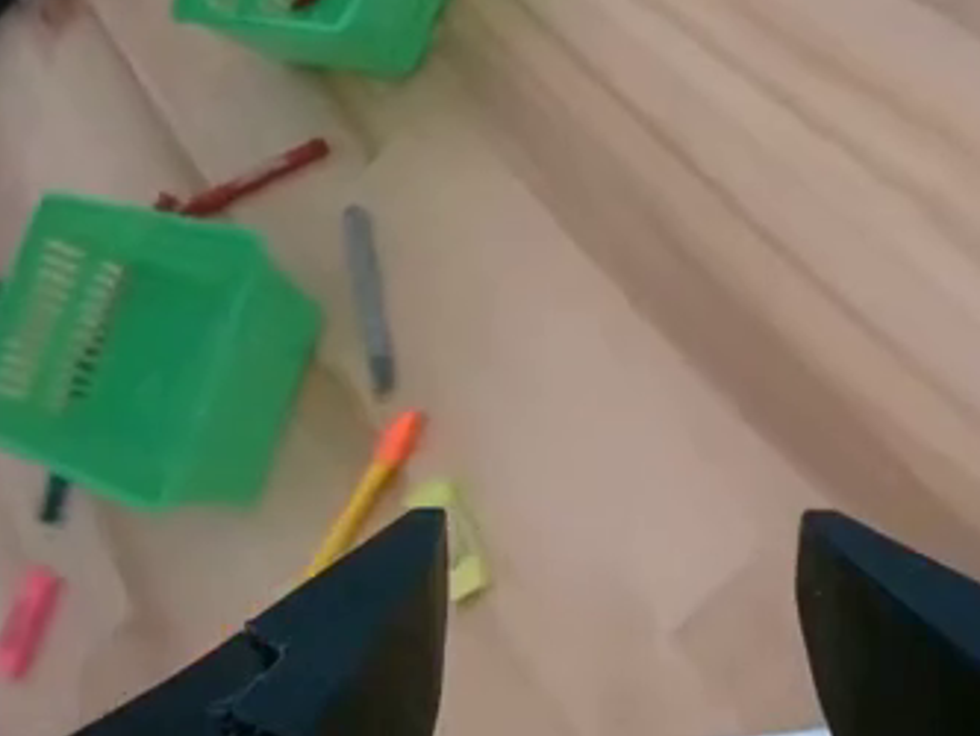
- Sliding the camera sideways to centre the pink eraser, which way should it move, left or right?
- left
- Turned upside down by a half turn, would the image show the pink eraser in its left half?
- no
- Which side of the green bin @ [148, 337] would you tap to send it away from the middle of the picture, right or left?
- right
